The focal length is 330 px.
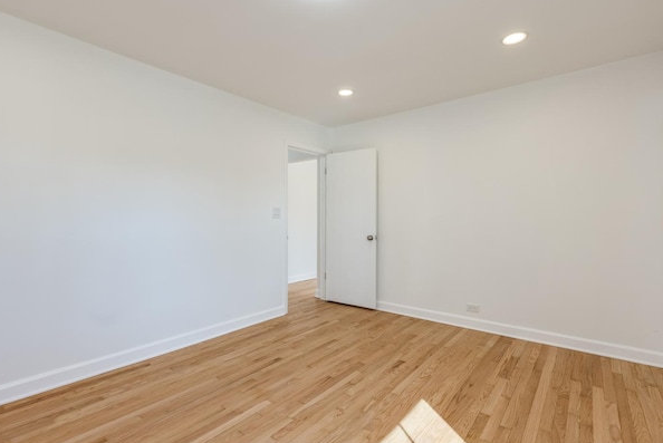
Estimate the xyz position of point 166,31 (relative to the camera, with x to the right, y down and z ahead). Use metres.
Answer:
(-1.19, -1.37, 2.30)

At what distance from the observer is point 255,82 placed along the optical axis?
3.16 metres

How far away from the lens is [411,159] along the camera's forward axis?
4064 mm

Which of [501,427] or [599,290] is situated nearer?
[501,427]

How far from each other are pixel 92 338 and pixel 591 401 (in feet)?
11.7

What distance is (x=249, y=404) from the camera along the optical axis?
6.94 feet

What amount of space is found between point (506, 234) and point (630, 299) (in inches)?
41.9

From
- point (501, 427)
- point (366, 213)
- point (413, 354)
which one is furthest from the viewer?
point (366, 213)

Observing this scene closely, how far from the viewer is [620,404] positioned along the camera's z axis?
2142mm

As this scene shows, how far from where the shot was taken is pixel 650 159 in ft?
9.01

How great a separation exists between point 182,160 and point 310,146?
6.20 feet

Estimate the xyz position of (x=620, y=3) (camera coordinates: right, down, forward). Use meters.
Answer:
(1.80, -1.36, 2.07)

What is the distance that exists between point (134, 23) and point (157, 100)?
2.44 feet

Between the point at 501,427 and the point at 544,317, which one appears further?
the point at 544,317

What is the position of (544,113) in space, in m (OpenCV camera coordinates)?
(2.04, -1.04, 3.18)

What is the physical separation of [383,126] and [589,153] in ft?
7.19

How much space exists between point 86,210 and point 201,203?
37.9 inches

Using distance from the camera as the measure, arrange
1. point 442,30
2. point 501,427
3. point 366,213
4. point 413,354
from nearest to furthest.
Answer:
point 501,427 → point 442,30 → point 413,354 → point 366,213

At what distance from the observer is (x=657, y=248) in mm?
2722

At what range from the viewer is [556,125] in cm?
312

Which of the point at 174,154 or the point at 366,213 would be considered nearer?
the point at 174,154

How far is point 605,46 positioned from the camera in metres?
2.59

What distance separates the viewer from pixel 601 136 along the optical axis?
292 centimetres
